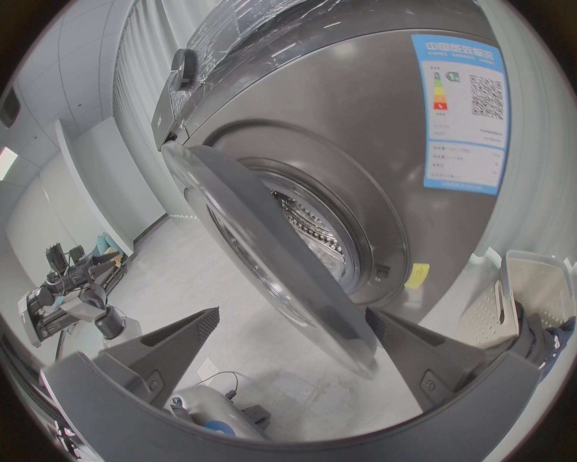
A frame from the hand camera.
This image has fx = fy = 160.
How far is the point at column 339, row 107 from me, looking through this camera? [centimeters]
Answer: I'd say 9.4 cm.
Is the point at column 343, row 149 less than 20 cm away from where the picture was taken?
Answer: Yes
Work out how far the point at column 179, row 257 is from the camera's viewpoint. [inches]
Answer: Looks like 55.2 in.
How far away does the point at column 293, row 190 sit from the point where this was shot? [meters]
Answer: Close to 0.187 m.
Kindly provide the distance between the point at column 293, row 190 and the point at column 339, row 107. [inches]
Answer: ~4.2 in
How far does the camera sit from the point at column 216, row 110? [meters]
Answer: The depth is 0.148 m.
